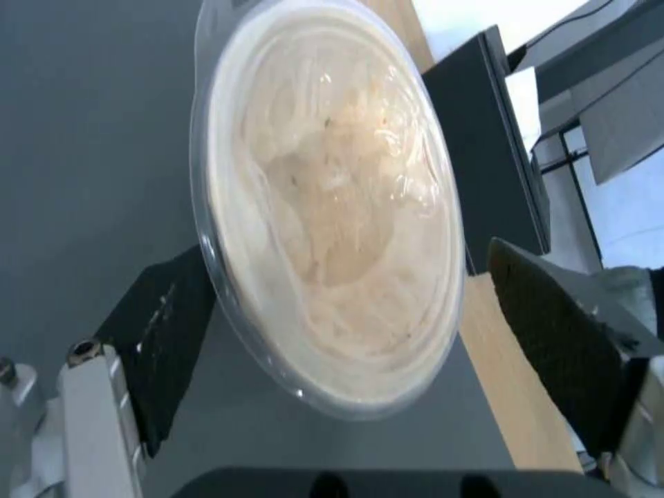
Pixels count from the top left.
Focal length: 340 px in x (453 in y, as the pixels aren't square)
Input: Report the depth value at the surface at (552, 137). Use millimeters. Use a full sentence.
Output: In this image, the depth of the surface at (552, 137) is roughly 2148 millimeters.
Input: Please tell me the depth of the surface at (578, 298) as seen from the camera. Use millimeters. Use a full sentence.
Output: In camera coordinates, the surface at (578, 298) has a depth of 86 millimeters.
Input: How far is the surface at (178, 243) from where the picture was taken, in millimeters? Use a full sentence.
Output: Seen from the camera, the surface at (178, 243) lies at a depth of 156 millimeters.
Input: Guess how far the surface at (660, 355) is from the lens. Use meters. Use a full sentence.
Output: The range from the camera to the surface at (660, 355) is 0.072 meters.
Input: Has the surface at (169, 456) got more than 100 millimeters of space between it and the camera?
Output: Yes
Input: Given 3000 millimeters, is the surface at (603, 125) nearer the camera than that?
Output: Yes
